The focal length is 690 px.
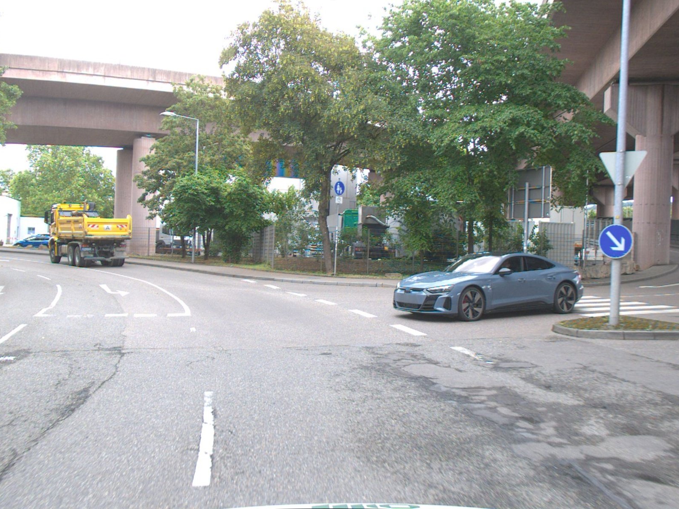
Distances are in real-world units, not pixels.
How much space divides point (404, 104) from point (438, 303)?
17872mm

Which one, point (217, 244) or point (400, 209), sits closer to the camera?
point (400, 209)

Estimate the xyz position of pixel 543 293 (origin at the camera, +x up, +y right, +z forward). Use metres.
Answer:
(-0.84, 4.61, 15.56)

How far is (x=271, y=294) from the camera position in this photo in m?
21.6

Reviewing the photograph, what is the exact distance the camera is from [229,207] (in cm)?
3884

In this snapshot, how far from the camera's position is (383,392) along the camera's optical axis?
7291 millimetres

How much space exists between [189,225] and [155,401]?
33.8 metres

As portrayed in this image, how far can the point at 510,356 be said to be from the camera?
32.0 feet

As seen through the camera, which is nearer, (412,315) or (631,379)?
(631,379)

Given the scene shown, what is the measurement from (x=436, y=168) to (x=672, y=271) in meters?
13.8

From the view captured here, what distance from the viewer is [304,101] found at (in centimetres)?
2851

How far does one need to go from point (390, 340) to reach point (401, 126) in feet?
62.1

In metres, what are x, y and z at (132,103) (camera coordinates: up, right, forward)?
(10.95, -15.76, 51.96)

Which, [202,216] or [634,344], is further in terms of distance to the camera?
[202,216]

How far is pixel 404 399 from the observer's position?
702 cm

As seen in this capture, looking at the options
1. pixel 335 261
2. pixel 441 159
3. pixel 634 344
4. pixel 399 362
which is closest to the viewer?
pixel 399 362

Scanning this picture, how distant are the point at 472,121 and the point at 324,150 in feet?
21.7

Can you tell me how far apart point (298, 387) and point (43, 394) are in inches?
106

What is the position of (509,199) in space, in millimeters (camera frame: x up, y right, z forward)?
(2209, 7251, 29270)

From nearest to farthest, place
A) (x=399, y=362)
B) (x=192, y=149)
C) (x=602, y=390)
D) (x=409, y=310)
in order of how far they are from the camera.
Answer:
(x=602, y=390) → (x=399, y=362) → (x=409, y=310) → (x=192, y=149)

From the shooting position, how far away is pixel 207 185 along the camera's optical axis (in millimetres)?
38777

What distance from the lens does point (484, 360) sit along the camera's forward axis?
945 cm

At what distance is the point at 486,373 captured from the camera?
8514 millimetres
